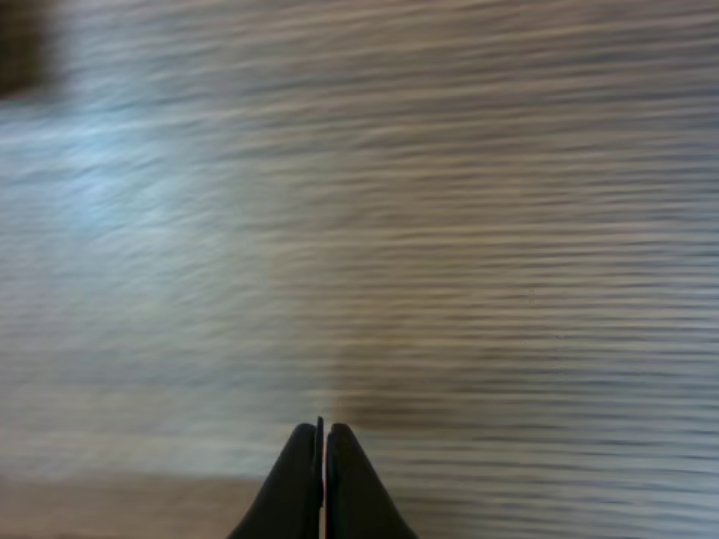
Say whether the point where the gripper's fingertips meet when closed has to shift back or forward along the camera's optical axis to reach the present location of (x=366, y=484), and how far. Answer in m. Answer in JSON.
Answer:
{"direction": "back", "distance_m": 0.026}

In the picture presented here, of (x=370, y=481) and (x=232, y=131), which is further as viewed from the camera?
(x=232, y=131)

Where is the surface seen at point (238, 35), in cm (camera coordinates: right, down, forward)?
(-2.4, -4.6, 9.3)

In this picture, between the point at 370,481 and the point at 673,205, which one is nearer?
the point at 370,481

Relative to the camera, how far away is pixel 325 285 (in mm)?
100

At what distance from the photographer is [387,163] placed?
0.095 metres

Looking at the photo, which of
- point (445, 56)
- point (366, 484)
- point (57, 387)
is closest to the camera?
point (366, 484)

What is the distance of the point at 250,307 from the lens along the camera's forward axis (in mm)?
103

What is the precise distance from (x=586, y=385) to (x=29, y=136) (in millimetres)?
128

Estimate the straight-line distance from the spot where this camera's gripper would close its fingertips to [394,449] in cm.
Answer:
1.9

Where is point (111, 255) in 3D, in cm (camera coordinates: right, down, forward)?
(-5.5, -0.3, 10.4)

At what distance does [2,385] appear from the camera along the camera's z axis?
11.3 cm

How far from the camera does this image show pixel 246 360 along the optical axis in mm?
105

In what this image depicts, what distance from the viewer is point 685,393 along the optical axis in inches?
3.83

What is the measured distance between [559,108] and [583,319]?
4.0 centimetres

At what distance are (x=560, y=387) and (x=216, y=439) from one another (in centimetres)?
7.5

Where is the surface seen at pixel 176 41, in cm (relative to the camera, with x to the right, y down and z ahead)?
(-3.7, -4.6, 9.4)

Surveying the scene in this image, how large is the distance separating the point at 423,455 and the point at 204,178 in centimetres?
7.5

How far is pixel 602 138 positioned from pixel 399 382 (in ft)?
0.198

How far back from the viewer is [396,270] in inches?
3.87

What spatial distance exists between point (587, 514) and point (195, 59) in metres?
0.123

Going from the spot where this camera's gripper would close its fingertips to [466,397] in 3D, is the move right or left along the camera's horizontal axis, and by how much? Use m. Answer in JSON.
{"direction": "right", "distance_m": 0.029}

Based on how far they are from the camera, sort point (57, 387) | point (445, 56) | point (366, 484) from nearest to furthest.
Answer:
point (366, 484) → point (445, 56) → point (57, 387)

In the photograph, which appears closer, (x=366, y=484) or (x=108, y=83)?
(x=366, y=484)

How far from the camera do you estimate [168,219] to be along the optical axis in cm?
10.1

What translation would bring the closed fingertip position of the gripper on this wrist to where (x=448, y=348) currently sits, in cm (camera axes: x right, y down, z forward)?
(2.5, -1.9, 0.5)

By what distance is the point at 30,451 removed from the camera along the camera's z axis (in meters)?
0.116
